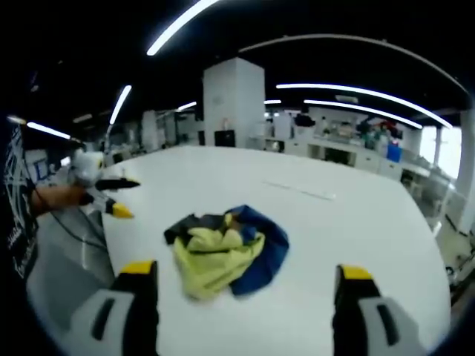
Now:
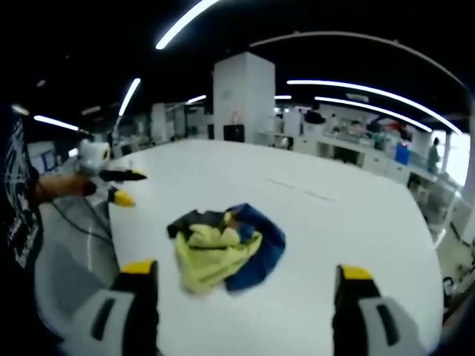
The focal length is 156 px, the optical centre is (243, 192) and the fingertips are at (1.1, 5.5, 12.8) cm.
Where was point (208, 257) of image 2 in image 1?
[211, 261]
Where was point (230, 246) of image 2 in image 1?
[233, 249]
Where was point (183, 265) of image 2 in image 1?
[184, 271]
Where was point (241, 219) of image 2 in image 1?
[242, 221]
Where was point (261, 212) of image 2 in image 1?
[261, 213]
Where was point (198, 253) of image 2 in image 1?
[199, 257]
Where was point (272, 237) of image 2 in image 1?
[274, 237]
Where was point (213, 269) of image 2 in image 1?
[217, 274]
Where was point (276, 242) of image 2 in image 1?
[279, 242]
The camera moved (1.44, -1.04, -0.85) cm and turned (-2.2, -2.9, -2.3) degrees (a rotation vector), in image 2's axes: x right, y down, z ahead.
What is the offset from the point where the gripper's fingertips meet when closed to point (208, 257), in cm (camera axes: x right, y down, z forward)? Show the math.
Same point in image 1: (211, 261)
Lens distortion: small
Without the rotation = (211, 261) rotated by (2.2, 2.9, 2.3) degrees = (217, 252)
Disparity in x = 217 - 208 = 9 px, too small to triangulate
Depth by eye ≈ 23.5 cm
Right of the camera ≈ -5.7 cm
Down from the camera ≈ 10.7 cm
Offset = (right, down, depth) - fingertips = (-5.7, 10.7, 23.5) - (1.1, 5.5, 12.8) = (-6.8, 5.2, 10.7) cm
Would closing now pinch that exact spot? no
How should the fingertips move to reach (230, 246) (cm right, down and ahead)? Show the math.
Same point in image 1: (233, 249)
Lens distortion: small
Without the rotation = (233, 249) rotated by (2.2, 2.9, 2.3) degrees = (239, 242)
Disparity in x = 239 - 230 = 9 px, too small to triangulate
Depth by eye ≈ 25.6 cm
Right of the camera ≈ -2.2 cm
Down from the camera ≈ 9.3 cm
Offset = (right, down, depth) - fingertips = (-2.2, 9.3, 25.6) - (1.1, 5.5, 12.8) = (-3.3, 3.8, 12.8) cm
Would closing now pinch that exact spot? no
